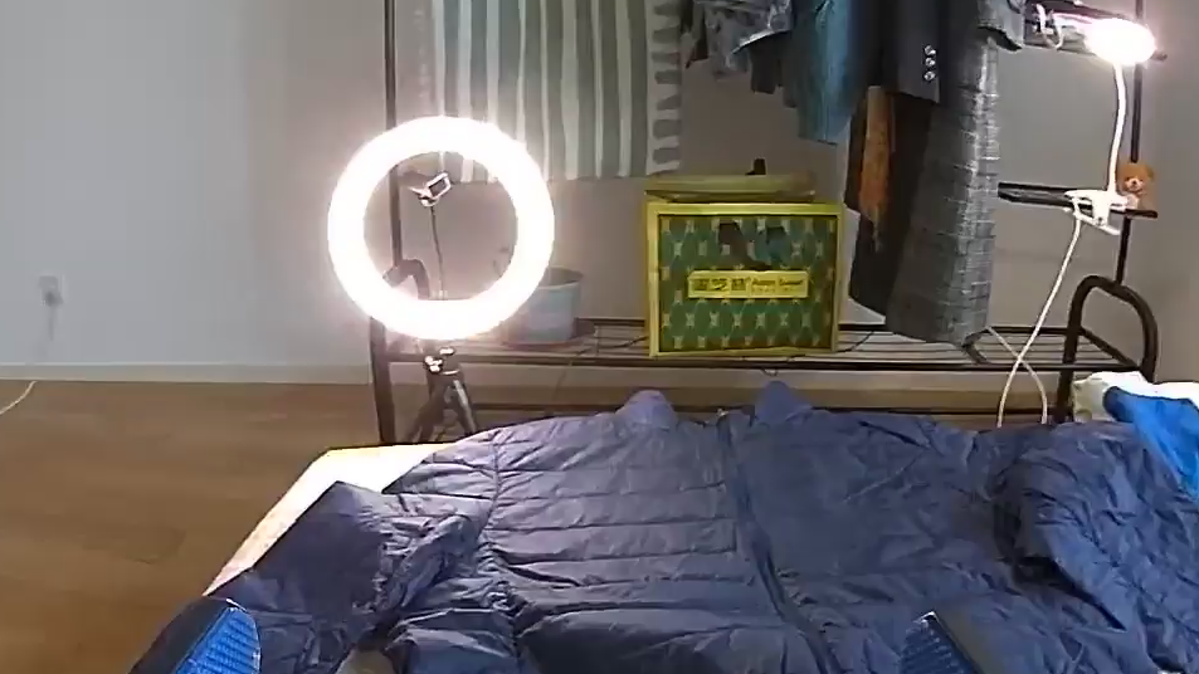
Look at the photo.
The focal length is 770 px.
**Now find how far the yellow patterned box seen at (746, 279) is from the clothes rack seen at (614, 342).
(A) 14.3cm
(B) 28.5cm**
(B)

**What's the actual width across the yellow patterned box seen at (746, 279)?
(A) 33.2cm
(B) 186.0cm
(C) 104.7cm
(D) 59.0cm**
(A)

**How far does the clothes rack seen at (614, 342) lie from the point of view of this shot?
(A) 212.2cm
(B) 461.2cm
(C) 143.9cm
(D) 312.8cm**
(C)

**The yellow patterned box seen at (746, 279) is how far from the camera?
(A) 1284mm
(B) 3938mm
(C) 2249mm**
(A)

